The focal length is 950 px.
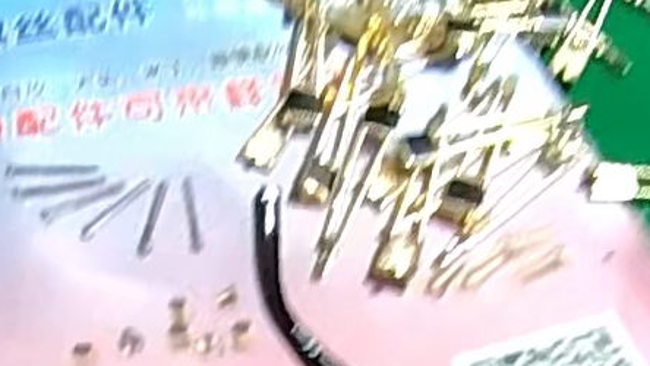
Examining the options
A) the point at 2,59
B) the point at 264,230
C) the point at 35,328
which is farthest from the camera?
the point at 2,59

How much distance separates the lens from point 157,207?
27.1cm

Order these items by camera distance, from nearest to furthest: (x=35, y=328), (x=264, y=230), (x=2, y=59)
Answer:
(x=35, y=328), (x=264, y=230), (x=2, y=59)

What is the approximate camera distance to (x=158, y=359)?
248 mm

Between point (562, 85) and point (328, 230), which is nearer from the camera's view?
point (328, 230)

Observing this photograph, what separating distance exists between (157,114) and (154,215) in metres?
0.038

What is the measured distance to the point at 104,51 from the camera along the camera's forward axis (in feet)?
1.006

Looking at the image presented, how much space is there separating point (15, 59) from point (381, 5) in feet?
0.409

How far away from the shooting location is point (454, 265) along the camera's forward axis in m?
0.271

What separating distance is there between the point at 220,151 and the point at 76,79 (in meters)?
0.053

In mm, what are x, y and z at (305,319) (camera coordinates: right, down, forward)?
(-5, 37, 256)

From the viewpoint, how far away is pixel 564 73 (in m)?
0.318

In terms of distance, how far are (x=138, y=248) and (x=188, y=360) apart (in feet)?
0.119

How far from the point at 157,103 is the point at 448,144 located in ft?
0.297

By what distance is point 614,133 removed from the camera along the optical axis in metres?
0.303

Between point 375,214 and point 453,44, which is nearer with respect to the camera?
point 375,214

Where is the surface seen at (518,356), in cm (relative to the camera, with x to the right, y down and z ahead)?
(5.2, 4.6, 25.6)

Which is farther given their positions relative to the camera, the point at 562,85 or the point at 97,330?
the point at 562,85

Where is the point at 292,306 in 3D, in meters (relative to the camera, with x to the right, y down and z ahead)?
(-0.009, 0.034, 0.258)

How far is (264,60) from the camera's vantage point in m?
0.313

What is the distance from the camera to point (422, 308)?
0.265 metres

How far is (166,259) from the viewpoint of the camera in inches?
10.39

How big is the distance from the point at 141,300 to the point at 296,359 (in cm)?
4.5
